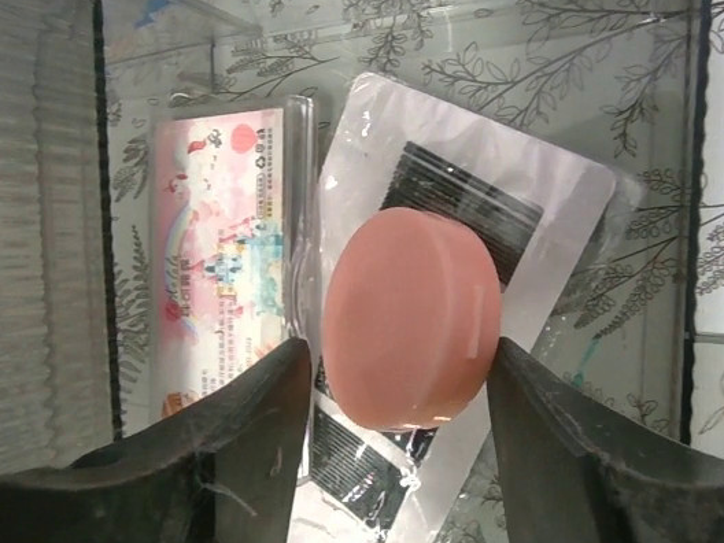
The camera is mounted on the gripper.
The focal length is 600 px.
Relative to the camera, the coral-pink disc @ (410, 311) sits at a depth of 0.13m.
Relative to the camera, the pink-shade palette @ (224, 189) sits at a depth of 0.18m.
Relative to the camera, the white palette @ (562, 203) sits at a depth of 0.15m.
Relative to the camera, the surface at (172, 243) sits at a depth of 0.19m.
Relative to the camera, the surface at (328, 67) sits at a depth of 0.19m.
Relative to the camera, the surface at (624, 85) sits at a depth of 0.15m.
